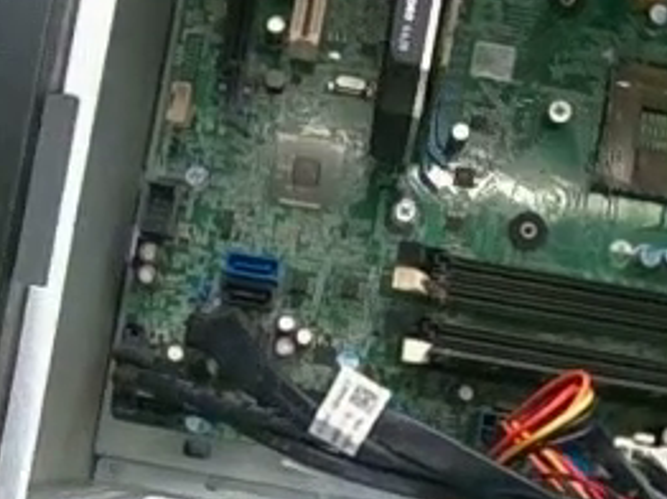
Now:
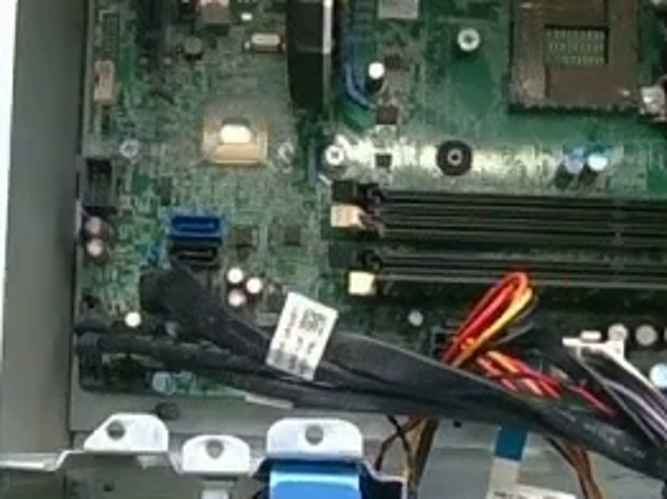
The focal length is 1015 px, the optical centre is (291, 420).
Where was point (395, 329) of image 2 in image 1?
[443, 398]
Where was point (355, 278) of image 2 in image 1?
[409, 345]
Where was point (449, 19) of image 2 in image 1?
[542, 87]
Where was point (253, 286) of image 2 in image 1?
[303, 336]
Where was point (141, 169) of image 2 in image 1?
[204, 198]
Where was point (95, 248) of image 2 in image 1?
[146, 274]
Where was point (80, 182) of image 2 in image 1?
[140, 204]
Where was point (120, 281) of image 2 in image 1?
[167, 310]
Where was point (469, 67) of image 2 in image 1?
[557, 140]
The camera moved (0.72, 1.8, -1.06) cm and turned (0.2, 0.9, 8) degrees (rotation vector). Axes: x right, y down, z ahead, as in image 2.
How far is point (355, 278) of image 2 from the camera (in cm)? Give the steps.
In image 1: (409, 345)
Lens distortion: small
Corrected for the turn = (409, 345) rotated by (-0.2, -0.9, -8) degrees = (382, 334)
Parallax in y = 334 - 278 = 56 px
Pixels from centre = 334 - 420 = -86 px
Depth = (focal length * move down - pixels from centre * move ahead) / parallax = (1015 * 1.8 - (-86) * (-1.06)) / 56 = (1827 - 91.16) / 56 = 1735.84 / 56 = 31.0 cm
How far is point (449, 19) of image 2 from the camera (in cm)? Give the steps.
In image 1: (542, 87)
Lens distortion: small
Corrected for the turn = (542, 87) rotated by (-0.2, -0.9, -8) degrees = (477, 62)
Parallax in y = 62 - 19 = 43 px
Pixels from centre = 62 - 420 = -358 px
Depth = (focal length * move down - pixels from centre * move ahead) / parallax = (1015 * 1.8 - (-358) * (-1.06)) / 43 = (1827 - 379.48) / 43 = 1447.52 / 43 = 33.7 cm
